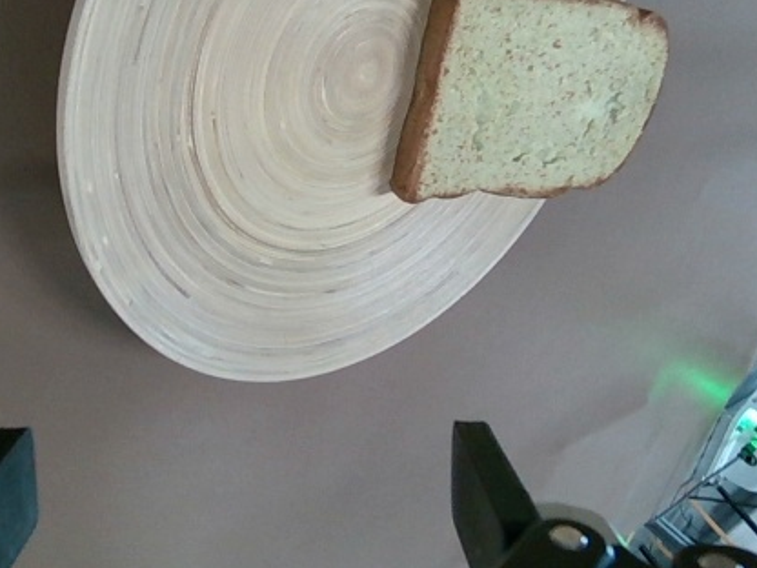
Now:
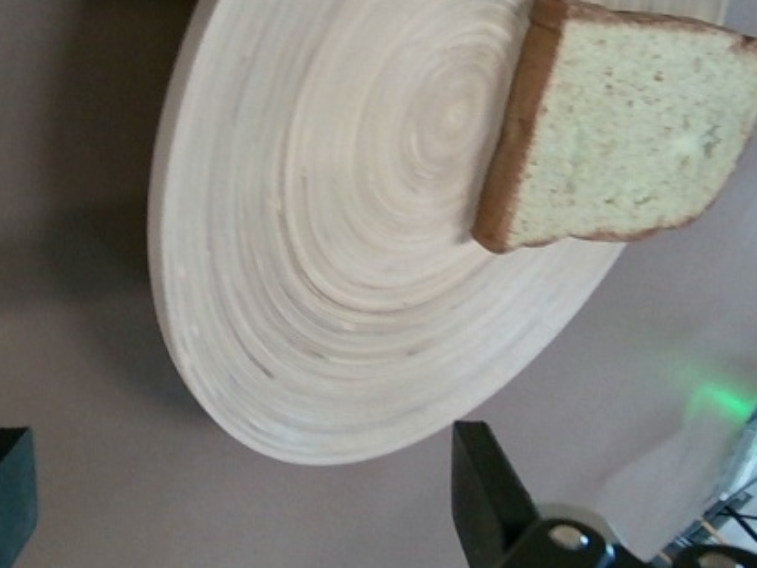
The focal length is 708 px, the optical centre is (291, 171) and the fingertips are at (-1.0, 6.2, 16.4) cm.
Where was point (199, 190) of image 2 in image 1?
[103, 118]
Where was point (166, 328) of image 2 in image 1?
[77, 235]
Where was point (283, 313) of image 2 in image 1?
[198, 240]
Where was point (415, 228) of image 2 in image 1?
[331, 176]
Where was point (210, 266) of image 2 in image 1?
[119, 188]
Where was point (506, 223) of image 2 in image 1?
[416, 174]
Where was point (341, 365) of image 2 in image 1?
[259, 294]
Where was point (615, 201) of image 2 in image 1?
[523, 159]
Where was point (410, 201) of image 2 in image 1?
[324, 150]
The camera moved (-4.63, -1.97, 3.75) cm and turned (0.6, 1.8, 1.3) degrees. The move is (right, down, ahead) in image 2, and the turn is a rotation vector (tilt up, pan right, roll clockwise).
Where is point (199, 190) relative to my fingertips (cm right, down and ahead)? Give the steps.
In image 1: (103, 118)
Lens distortion: small
Without the rotation = (103, 118) rotated by (-0.6, -1.8, -1.3) degrees = (78, 130)
Shift in x = 78 - 199 = -121 px
Pixels from centre = 78 - 291 = -213 px
Depth = (focal length * move right - pixels from centre * move ahead) / shift = (708 * (-4.63) - (-213) * 3.75) / (-121) = (-3278.04 - (-798.75)) / (-121) = -2479.29 / (-121) = 20.5 cm
Right of the camera = (x - centre x) * depth / focal length = (199 - 291) * 20.5 / 708 = -2.7 cm
Down from the camera = (y - centre y) * depth / focal length = (190 - 171) * 20.5 / 708 = 0.6 cm
From the fingertips = (right, down, depth) - fingertips = (-2.7, 0.6, 20.5) - (-1.0, 6.2, 16.4) = (-1.7, -5.6, 4.1) cm
Between the fingers? no
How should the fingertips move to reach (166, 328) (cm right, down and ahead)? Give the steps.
In image 1: (77, 235)
Lens distortion: small
Without the rotation = (77, 235) rotated by (-0.6, -1.8, -1.3) degrees = (54, 248)
Shift in x = 54 - 166 = -112 px
Pixels from centre = 54 - 291 = -237 px
Depth = (focal length * move right - pixels from centre * move ahead) / shift = (708 * (-4.63) - (-237) * 3.75) / (-112) = (-3278.04 - (-888.75)) / (-112) = -2389.29 / (-112) = 21.3 cm
Right of the camera = (x - centre x) * depth / focal length = (166 - 291) * 21.3 / 708 = -3.8 cm
Down from the camera = (y - centre y) * depth / focal length = (328 - 171) * 21.3 / 708 = 4.7 cm
From the fingertips = (right, down, depth) - fingertips = (-3.8, 4.7, 21.3) - (-1.0, 6.2, 16.4) = (-2.8, -1.5, 4.9) cm
Between the fingers? no
